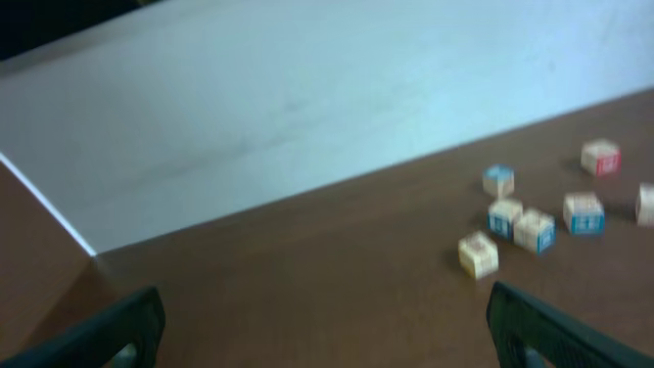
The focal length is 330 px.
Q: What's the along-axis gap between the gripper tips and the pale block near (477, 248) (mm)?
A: 235 millimeters
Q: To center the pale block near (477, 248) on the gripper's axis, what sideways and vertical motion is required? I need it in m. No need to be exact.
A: 0.17 meters right, then 0.16 meters down
